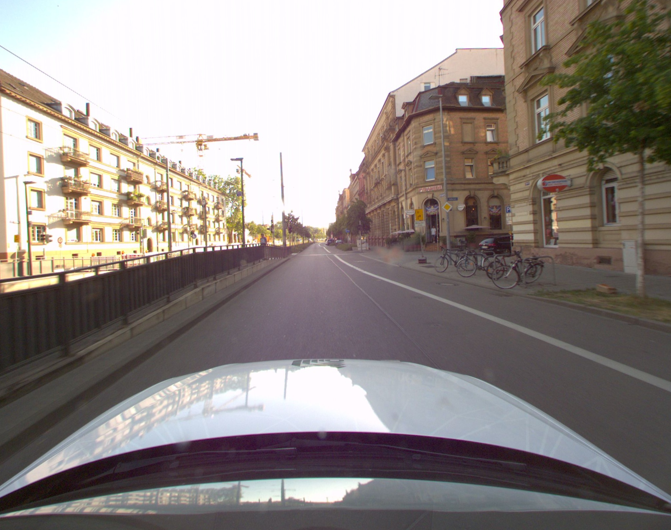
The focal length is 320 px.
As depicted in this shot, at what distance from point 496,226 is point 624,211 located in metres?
21.7

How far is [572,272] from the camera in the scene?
11359 mm

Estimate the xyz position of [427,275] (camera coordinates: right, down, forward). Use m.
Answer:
(3.67, 0.39, 13.37)

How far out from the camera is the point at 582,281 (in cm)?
983

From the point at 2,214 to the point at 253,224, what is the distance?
42.4 m

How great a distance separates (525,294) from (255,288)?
7.61 m

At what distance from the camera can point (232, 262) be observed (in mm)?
10853

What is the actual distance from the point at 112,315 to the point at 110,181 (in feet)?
140

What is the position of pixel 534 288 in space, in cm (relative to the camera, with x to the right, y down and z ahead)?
(552, 61, 947)

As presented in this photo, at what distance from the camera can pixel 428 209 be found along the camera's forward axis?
31.4m

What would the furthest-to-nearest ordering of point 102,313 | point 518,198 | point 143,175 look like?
point 143,175
point 518,198
point 102,313

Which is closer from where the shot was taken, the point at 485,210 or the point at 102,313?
the point at 102,313

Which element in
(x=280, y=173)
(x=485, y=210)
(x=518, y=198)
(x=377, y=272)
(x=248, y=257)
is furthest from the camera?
(x=485, y=210)

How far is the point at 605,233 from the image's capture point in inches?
475

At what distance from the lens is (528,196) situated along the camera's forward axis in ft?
50.9

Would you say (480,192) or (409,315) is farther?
(480,192)

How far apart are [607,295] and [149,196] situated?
5296 centimetres

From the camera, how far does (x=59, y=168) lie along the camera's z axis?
2949cm

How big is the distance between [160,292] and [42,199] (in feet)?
109

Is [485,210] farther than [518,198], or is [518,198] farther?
[485,210]

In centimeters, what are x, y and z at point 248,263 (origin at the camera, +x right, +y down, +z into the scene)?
(-373, -9, 1339)

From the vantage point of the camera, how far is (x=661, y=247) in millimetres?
10019

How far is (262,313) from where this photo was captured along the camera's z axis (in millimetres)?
6629
